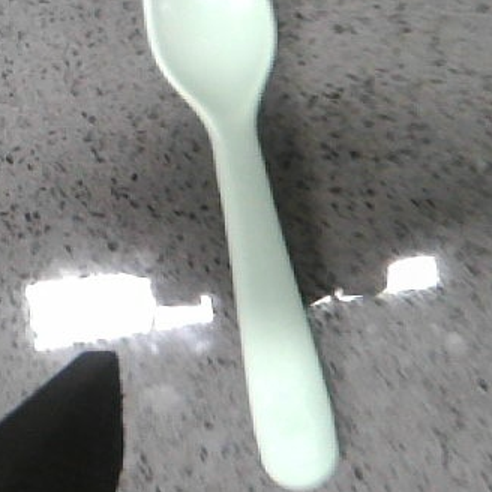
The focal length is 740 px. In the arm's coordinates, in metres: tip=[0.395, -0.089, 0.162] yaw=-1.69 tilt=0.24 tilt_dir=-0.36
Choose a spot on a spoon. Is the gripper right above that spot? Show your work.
Spoon: pixel (209, 9)
Spot straight below the gripper: (288, 275)
Offset right in the picture: about -0.020 m
Offset up in the picture: about 0.068 m
Picture right, in the arm's axes = (cos(yaw), sin(yaw)) = (cos(-1.69), sin(-1.69)) = (-0.119, -0.993)
Picture up, in the arm's axes = (-sin(yaw), cos(yaw)) = (0.993, -0.119)
Move = offset right * picture right + offset up * picture up = -0.020 * (-0.119, -0.993) + 0.068 * (0.993, -0.119) = (0.070, 0.012) m
New position = tip + move = (0.395, -0.089) + (0.070, 0.012) = (0.465, -0.077) m
Length of the move = sqrt(0.070^2 + 0.012^2) = 0.071 m
Lined up (within 0.02 m)? 0.071 >= 0.02, so no
